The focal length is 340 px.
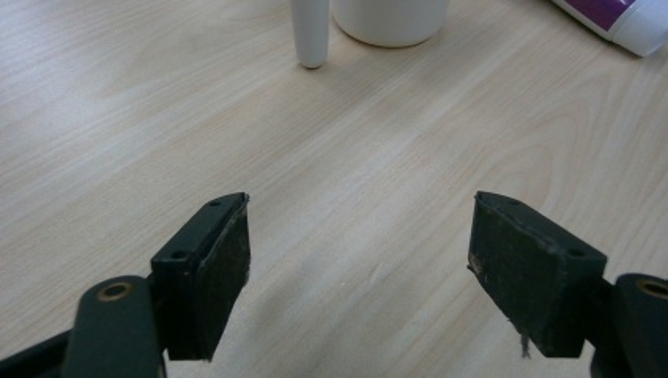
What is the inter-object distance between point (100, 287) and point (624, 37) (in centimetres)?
28.1

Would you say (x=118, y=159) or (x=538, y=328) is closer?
(x=538, y=328)

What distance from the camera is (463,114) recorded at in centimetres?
17.7

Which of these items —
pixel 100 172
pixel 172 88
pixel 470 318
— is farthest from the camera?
pixel 172 88

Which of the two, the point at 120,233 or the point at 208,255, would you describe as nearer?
the point at 208,255

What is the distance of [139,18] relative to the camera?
216mm

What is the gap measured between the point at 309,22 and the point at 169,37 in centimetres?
9.7

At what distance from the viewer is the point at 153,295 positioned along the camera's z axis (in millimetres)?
65

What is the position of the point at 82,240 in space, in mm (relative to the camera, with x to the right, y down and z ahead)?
(-99, 20, 134)

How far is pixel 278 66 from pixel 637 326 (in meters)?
0.185

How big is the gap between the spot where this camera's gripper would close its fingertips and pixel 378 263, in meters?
0.029

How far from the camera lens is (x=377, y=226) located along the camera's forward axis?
5.56 inches

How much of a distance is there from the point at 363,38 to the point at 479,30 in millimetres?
79

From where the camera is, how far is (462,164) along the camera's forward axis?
160 mm

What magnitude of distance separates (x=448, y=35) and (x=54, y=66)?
0.758ft

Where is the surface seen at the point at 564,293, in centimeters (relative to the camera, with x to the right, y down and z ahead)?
(4.5, 2.0, 6.6)

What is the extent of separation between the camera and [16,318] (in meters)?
0.118

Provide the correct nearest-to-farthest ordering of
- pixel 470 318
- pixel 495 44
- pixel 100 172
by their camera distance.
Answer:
pixel 470 318 → pixel 100 172 → pixel 495 44

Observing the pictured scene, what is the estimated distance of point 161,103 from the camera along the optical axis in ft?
0.576

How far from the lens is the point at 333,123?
171 millimetres

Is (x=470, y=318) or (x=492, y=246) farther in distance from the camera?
(x=470, y=318)

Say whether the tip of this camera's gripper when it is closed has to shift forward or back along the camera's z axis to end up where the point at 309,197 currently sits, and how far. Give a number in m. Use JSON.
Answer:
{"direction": "forward", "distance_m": 0.034}

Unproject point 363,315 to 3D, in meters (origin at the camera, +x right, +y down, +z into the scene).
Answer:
(0.010, 0.045, 0.122)

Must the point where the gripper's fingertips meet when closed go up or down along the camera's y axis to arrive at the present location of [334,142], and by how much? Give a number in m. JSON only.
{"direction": "up", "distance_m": 0.030}

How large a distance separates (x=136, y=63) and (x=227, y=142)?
83 millimetres

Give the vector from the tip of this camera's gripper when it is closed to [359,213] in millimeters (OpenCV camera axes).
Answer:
(1, 3, 30)

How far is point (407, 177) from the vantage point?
0.155 m
